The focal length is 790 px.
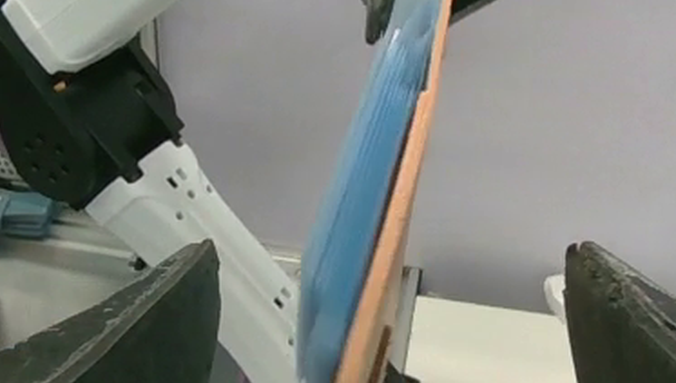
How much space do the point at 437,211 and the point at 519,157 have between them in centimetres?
10.8

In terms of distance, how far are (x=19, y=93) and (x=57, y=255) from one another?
43.4 centimetres

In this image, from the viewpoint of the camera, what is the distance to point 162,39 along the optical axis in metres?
0.787

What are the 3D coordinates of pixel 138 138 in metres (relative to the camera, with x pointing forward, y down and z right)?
(0.499, -0.033, -0.123)

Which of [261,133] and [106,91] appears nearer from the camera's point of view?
[106,91]

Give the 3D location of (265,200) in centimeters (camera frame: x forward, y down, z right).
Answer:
(86.9, 0.9, -7.7)

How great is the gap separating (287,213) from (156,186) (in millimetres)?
389

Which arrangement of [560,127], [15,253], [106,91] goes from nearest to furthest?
[106,91] < [560,127] < [15,253]

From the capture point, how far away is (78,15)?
43.5 centimetres

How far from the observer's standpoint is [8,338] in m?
0.758

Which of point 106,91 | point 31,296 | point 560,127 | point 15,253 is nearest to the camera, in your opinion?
point 106,91

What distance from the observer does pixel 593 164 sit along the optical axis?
76.3 centimetres

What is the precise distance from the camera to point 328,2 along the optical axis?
0.729m

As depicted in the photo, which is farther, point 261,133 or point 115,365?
point 261,133

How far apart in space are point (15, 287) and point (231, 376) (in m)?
0.253

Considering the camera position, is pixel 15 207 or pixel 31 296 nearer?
pixel 31 296

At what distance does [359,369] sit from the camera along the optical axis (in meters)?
0.132

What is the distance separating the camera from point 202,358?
0.137 m

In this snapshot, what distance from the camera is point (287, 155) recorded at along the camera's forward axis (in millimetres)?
832

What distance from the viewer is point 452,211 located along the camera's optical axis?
2.713 ft

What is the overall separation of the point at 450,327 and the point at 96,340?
2.371 feet

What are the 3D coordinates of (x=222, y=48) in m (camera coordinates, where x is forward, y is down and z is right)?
(0.777, -0.141, -0.112)

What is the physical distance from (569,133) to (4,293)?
1.908 ft
